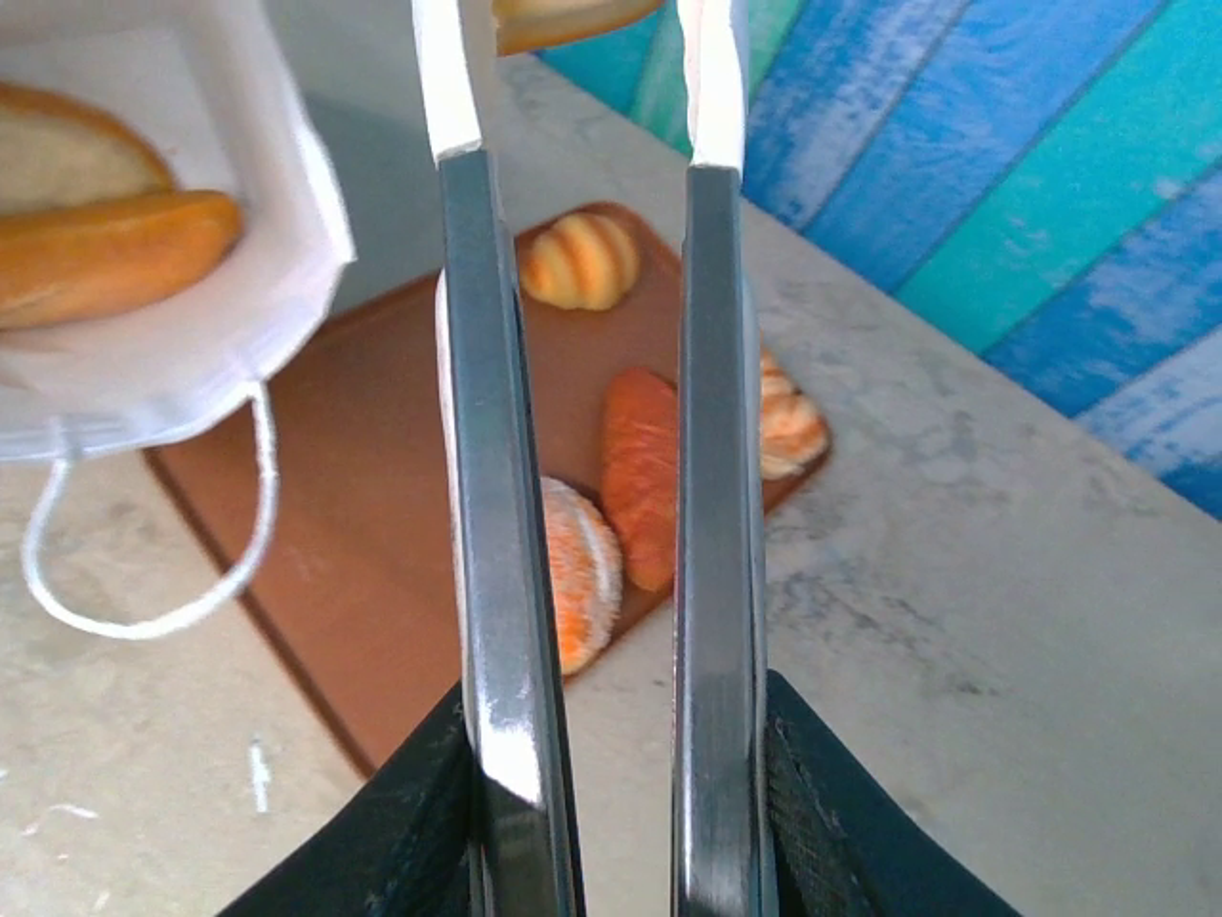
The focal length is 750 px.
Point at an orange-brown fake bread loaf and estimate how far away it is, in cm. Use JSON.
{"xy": [583, 262], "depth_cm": 50.8}
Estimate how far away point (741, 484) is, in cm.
8.4
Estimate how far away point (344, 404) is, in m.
0.460
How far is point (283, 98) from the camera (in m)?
0.318
